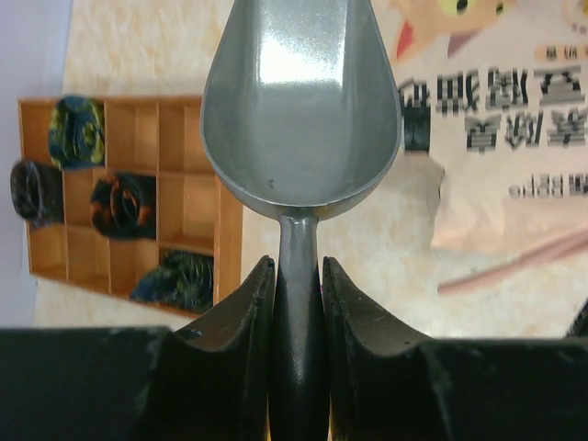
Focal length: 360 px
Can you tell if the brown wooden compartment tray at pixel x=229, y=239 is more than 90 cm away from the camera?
no

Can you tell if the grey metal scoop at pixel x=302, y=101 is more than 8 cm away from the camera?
yes

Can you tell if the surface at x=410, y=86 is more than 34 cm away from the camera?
no

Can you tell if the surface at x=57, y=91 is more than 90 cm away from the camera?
no

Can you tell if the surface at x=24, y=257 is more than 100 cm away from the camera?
no

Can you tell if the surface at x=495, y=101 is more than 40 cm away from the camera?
no

